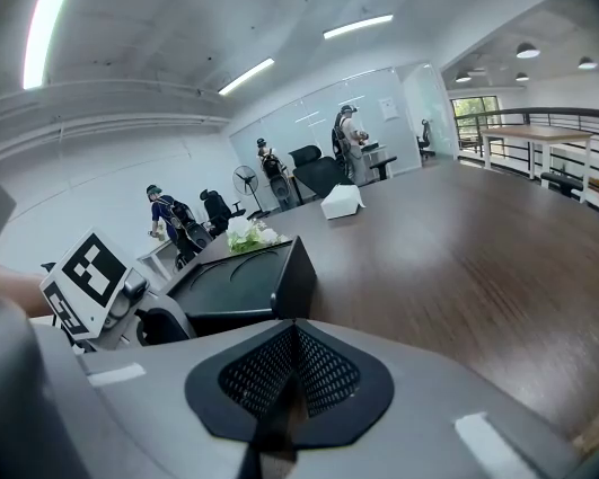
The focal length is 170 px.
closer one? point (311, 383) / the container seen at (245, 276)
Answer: Point (311, 383).
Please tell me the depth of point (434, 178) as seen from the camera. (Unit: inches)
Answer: 18.3 inches.
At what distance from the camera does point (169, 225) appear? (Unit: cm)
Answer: 181.2 centimeters.
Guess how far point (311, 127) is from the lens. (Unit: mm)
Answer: 3383 millimeters.
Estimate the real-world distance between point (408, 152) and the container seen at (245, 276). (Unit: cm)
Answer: 425.3 centimeters.
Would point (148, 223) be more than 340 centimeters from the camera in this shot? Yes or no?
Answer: No.
